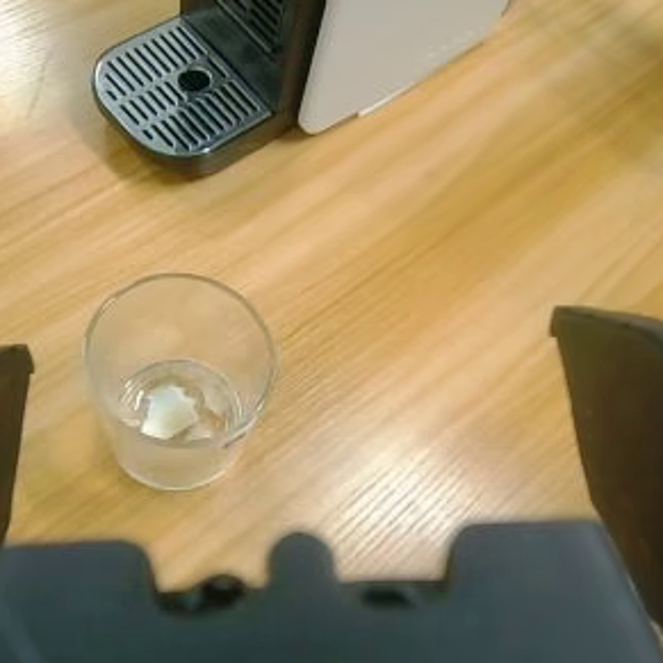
Ignore everything else; how wide is the drip tray at pixel (165, 87) in mm? Answer: 82 mm.
